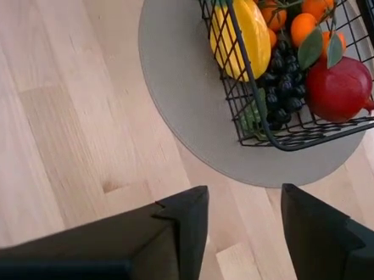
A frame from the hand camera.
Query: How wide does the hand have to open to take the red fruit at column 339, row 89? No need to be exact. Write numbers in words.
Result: eight centimetres
